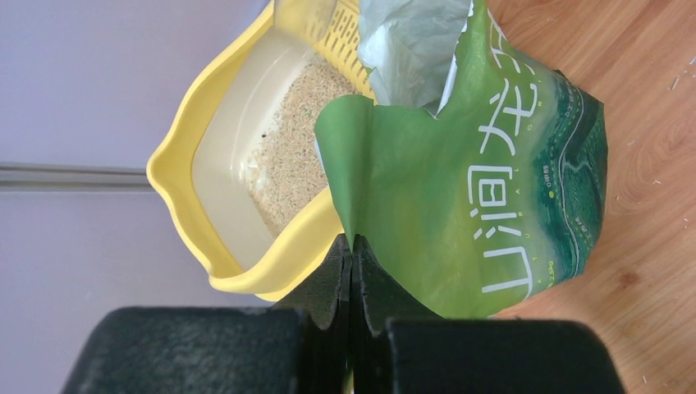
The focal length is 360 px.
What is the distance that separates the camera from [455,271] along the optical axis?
177mm

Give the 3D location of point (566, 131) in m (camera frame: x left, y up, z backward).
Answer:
(-0.131, 0.043, -0.218)

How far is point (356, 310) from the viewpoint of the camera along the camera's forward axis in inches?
3.17

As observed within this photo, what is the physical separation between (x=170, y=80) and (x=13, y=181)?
257 millimetres

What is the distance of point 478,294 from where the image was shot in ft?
0.60

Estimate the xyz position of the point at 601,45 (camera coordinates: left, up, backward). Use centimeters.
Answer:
(-23.5, 14.8, -33.4)

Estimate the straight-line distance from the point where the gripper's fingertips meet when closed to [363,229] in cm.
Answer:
1.2

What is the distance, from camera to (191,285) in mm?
546

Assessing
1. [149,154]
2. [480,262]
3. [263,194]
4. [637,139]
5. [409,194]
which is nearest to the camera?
[409,194]

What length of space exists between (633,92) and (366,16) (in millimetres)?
293

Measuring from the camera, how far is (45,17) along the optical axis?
0.41 metres

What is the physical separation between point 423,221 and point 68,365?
1.416ft

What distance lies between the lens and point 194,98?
0.44 meters

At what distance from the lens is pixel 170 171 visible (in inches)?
18.77

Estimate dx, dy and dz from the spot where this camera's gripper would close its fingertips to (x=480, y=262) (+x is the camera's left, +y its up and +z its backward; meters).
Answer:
(-0.067, -0.015, -0.036)

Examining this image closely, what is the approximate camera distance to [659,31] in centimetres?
31.2

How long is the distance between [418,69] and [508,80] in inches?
1.83

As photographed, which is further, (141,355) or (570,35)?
(570,35)

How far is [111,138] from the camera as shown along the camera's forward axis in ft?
1.86

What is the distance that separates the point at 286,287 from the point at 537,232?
1.002 ft

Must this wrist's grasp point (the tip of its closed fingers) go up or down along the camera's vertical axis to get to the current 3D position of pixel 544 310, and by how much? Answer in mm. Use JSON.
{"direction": "down", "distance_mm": 97}

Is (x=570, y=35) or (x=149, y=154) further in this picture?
(x=149, y=154)

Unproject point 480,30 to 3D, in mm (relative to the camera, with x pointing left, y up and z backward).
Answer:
(-59, 79, -165)

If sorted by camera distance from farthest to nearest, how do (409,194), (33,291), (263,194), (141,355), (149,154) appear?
1. (149,154)
2. (263,194)
3. (33,291)
4. (409,194)
5. (141,355)

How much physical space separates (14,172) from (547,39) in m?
0.70

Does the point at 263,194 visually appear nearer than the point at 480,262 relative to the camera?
No

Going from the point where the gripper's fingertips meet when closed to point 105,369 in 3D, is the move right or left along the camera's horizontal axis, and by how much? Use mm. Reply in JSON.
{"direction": "left", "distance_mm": 20}
